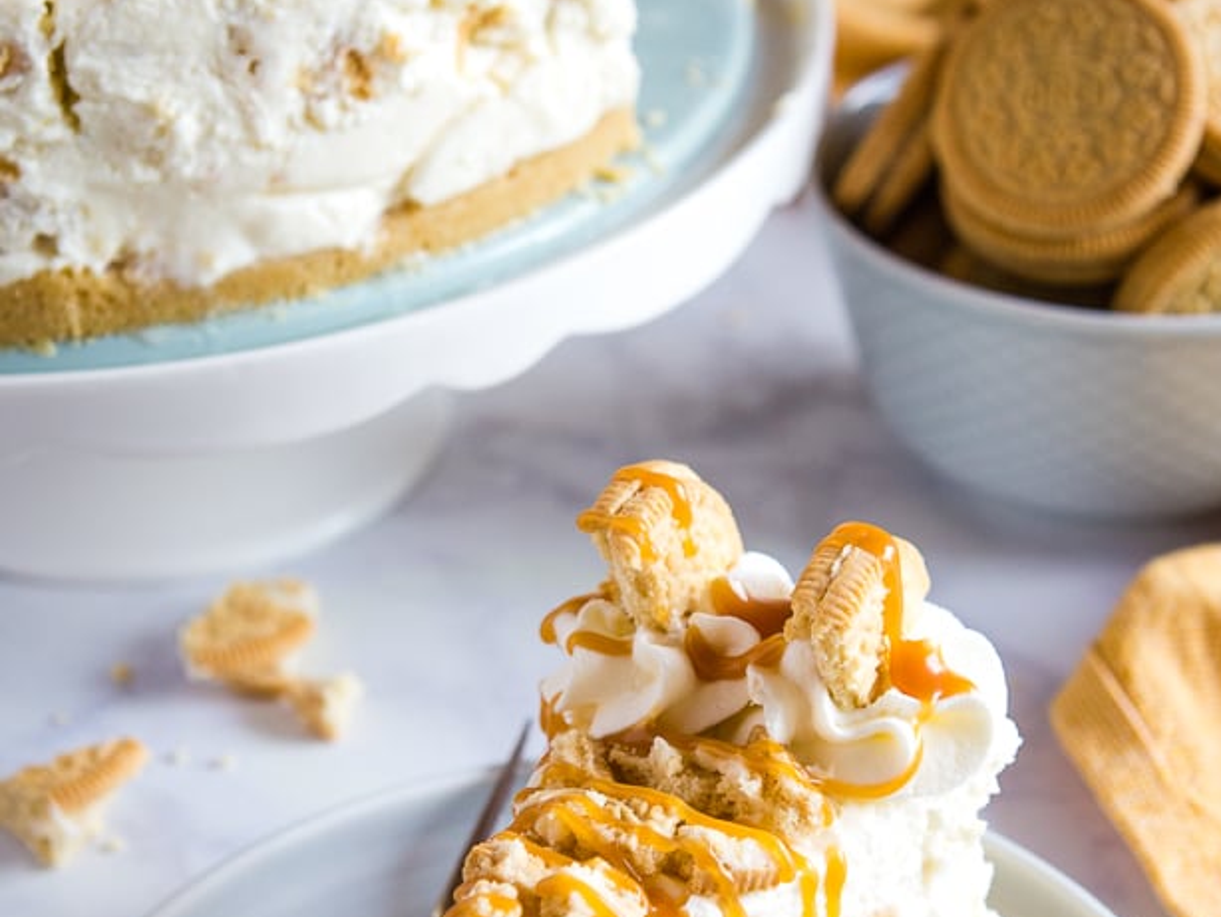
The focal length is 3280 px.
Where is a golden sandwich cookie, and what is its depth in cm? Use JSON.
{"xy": [1068, 104], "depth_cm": 55.3}
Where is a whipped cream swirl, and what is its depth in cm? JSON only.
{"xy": [786, 693], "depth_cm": 43.3}
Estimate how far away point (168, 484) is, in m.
0.568
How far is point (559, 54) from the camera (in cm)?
54.0
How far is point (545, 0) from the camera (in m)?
0.533
